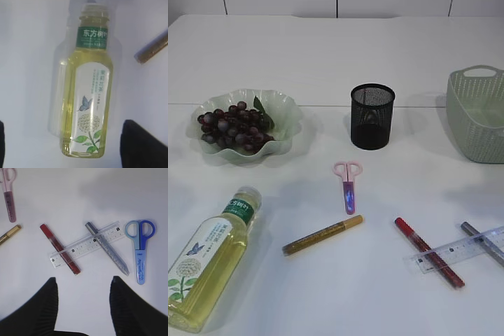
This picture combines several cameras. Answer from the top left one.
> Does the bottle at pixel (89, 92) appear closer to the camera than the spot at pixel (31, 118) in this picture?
yes
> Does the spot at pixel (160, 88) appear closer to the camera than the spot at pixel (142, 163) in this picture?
no
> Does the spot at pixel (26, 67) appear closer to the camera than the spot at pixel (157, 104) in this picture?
yes
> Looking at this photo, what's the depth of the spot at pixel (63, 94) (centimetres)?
34.8 centimetres
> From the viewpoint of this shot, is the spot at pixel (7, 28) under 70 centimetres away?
yes
